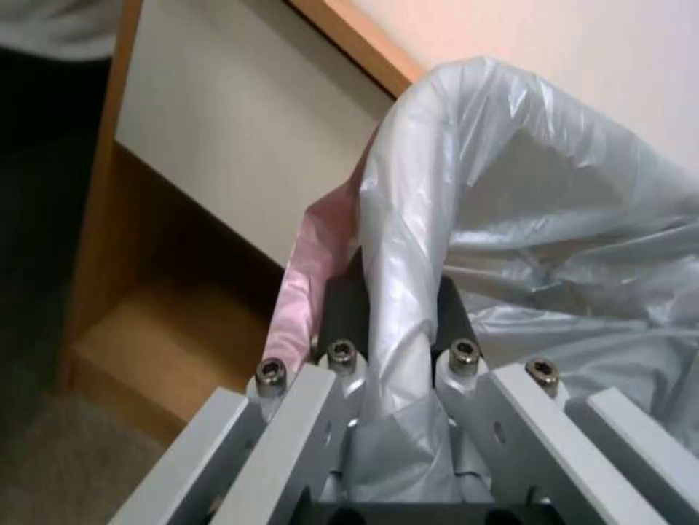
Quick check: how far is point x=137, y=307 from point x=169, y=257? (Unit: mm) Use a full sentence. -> Measured point to point, point x=137, y=307 and point x=169, y=257 are 97 mm apart.
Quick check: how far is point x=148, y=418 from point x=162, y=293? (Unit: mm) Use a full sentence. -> Measured point to point, point x=148, y=418 and point x=162, y=293 are 137 mm apart.
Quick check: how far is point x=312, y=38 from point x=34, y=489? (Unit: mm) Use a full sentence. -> Measured point to point, point x=312, y=38 and point x=34, y=489 are 428 mm apart.
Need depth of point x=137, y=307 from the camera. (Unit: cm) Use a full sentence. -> Point x=137, y=307 is at a depth of 46.8 cm.
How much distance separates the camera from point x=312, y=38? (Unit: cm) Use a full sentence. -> Point x=312, y=38 is at a depth of 25.3 cm.
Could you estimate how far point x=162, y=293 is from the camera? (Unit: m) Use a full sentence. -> The distance from the camera to point x=162, y=293 is 0.505 m.
